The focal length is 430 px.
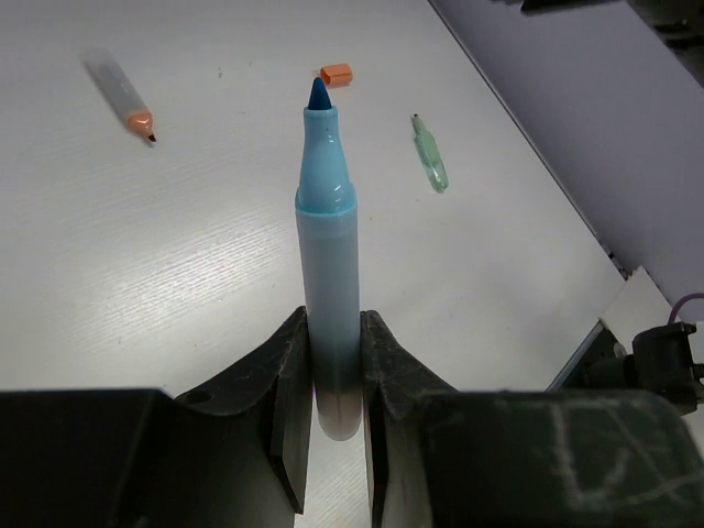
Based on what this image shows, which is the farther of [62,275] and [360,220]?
[360,220]

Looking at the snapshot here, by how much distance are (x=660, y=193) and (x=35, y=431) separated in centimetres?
81.8

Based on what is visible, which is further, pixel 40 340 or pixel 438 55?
pixel 438 55

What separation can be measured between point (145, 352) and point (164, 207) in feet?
0.424

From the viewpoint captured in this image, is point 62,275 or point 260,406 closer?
point 260,406

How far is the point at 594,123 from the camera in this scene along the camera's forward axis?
2.269 feet

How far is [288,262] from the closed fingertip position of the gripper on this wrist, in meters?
0.275

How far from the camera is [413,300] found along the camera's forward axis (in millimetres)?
473

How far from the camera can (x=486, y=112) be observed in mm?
690

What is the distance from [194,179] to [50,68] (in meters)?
0.153

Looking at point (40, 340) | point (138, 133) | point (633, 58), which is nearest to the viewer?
point (40, 340)

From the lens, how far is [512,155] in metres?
0.678

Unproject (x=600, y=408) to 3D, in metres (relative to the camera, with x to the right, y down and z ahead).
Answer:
(0.020, 0.011, 0.035)

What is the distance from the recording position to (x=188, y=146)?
0.412 meters

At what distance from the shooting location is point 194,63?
0.453 metres

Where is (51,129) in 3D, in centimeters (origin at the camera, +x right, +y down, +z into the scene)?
(-25.5, -11.8, 35.7)

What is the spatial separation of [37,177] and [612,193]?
782 millimetres

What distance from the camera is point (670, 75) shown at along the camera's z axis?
601mm

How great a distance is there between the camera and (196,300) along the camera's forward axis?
1.186 feet

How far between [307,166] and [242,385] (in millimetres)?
47

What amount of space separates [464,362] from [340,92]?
1.184ft

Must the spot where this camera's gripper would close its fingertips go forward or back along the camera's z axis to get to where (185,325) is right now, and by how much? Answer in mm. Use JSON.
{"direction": "forward", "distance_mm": 201}

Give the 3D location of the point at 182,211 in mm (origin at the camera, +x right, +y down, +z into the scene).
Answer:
(-155, -52, 385)

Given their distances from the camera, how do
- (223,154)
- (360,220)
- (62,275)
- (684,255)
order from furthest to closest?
(684,255) > (360,220) > (223,154) > (62,275)

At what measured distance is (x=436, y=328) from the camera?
474mm

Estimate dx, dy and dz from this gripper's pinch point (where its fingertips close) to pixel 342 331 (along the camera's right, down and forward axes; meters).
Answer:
(0.003, 0.000, -0.035)

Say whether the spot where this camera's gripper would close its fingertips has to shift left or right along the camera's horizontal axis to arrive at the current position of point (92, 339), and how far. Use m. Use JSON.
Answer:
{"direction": "left", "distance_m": 0.188}
